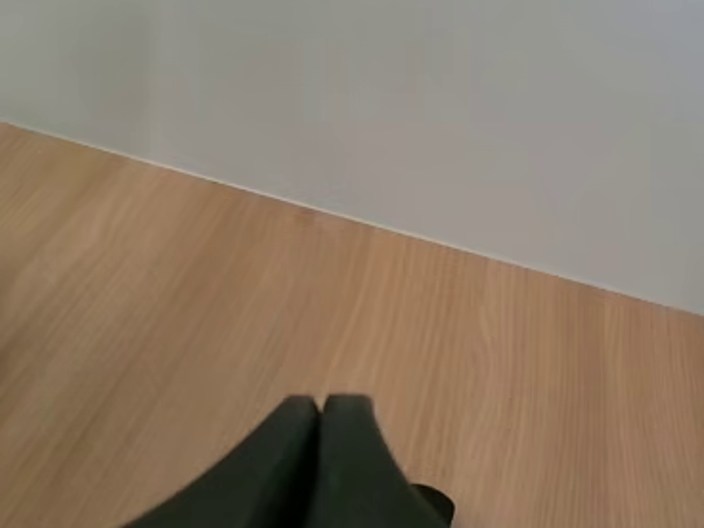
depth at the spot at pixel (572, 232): 19.1 inches
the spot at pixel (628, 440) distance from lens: 16.5 inches
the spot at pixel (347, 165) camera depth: 19.5 inches
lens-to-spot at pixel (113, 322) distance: 16.9 inches
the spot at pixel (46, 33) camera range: 19.1 inches
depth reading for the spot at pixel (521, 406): 16.8 inches
